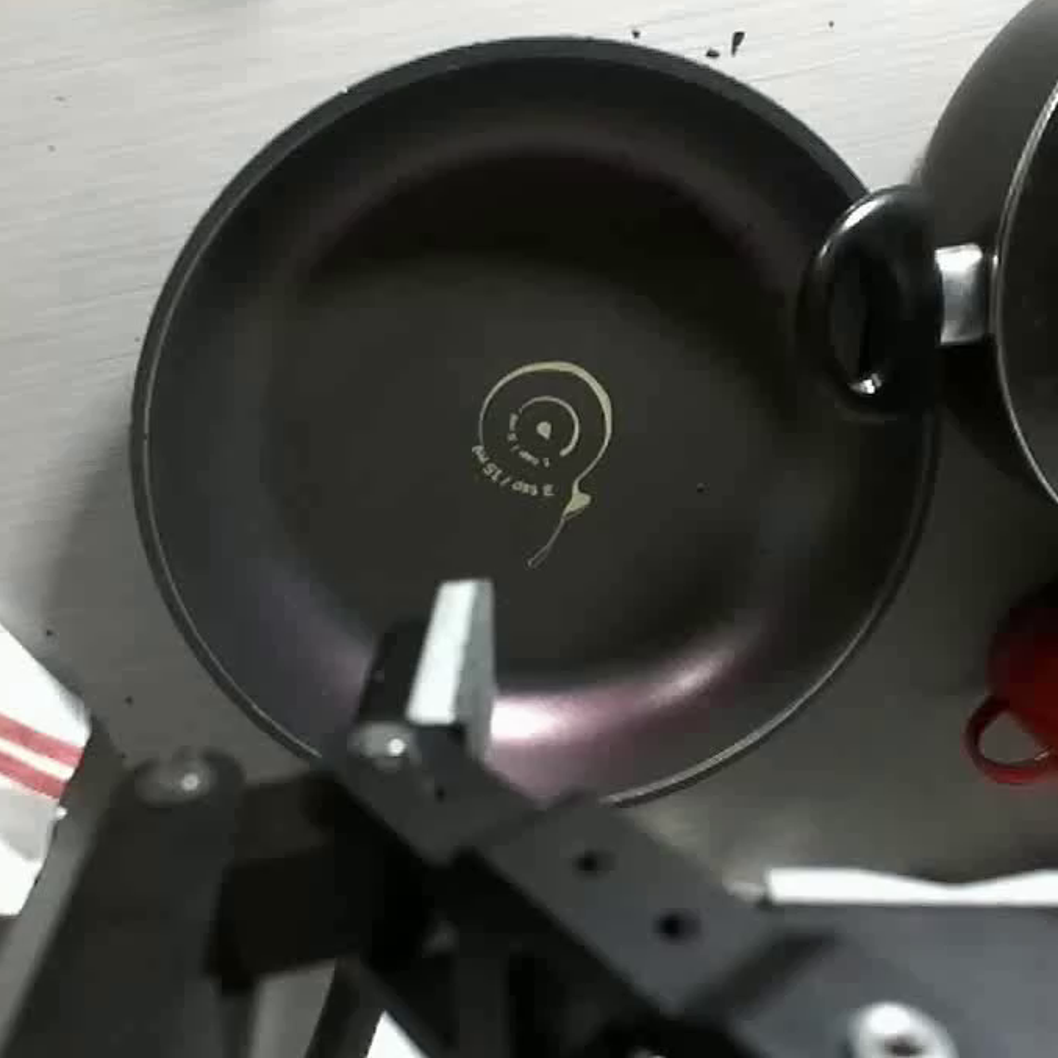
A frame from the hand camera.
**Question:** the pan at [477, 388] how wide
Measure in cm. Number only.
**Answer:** 29.7

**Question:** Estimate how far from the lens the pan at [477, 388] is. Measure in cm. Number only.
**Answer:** 47.6

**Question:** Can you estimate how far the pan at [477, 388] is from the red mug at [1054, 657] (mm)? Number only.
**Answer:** 276

